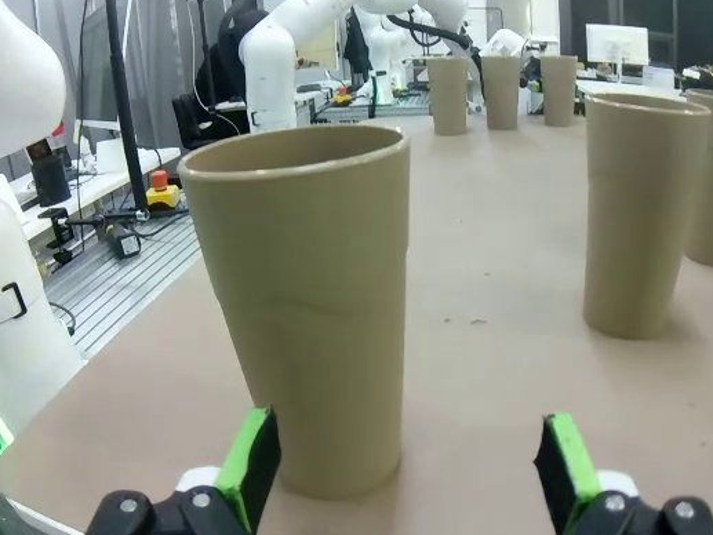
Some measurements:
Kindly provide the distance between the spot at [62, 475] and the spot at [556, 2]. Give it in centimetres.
distance from the spot at [62, 475] to the spot at [556, 2] is roughly 629.3 centimetres
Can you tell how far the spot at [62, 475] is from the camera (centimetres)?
The camera sees the spot at [62, 475] at a depth of 24.1 centimetres.
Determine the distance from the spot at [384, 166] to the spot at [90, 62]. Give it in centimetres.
The straight-line distance between the spot at [384, 166] and the spot at [90, 62] is 143.5 centimetres.
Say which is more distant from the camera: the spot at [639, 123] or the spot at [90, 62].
For the spot at [639, 123] versus the spot at [90, 62], the deeper object is the spot at [90, 62].
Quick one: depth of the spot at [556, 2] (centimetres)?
Along the camera's viewing axis, the spot at [556, 2] is 496.2 centimetres out.
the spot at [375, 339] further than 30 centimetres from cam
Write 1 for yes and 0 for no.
0
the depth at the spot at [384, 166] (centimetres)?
Relative to the camera, the spot at [384, 166] sits at a depth of 15.8 centimetres.
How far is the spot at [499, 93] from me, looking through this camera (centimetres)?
Looking through the camera, the spot at [499, 93] is about 97.6 centimetres away.
